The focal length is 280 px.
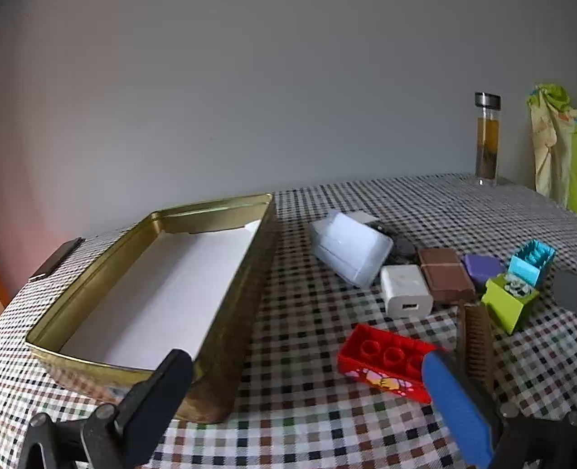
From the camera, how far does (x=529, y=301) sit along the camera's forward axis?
0.466ft

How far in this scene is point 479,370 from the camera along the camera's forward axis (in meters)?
0.123

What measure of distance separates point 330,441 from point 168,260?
11.24 inches

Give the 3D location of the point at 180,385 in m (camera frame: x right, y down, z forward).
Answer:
(-0.041, 0.054, 0.086)

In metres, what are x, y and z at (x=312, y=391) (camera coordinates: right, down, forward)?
(0.014, 0.095, 0.149)

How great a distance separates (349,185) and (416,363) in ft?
1.457

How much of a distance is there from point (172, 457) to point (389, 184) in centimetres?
54.8

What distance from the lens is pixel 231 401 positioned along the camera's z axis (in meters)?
0.144

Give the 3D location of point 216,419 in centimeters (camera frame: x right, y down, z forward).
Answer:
(-4.4, 10.6, 13.2)

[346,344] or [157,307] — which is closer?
[346,344]

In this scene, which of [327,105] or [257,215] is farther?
[327,105]

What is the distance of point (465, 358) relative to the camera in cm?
13.4

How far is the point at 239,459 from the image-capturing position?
110 millimetres

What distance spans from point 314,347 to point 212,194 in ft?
1.452

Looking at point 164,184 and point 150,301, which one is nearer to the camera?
point 150,301

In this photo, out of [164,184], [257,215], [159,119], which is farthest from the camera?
[164,184]

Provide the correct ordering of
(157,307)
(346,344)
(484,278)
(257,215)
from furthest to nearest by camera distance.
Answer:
(257,215) > (157,307) > (484,278) > (346,344)

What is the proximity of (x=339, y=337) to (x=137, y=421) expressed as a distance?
0.155 m

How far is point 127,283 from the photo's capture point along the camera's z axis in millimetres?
288

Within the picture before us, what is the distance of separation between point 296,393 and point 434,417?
0.283 feet

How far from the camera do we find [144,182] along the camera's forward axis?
0.526 m

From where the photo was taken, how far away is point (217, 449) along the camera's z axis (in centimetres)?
11.7

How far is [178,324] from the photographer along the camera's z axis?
214mm
